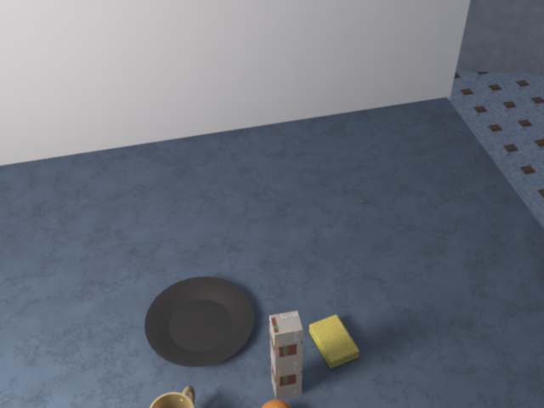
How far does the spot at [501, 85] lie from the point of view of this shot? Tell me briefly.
Roughly 3.49 m.
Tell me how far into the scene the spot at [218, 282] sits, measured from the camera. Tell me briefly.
Close to 1.38 m.
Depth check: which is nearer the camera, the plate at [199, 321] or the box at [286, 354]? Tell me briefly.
The box.
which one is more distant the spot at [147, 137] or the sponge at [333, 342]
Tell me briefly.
The spot at [147, 137], by depth.
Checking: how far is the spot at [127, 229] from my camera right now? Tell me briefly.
It's about 1.52 m away.
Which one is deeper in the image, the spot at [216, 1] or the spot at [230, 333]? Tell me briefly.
That would be the spot at [216, 1].
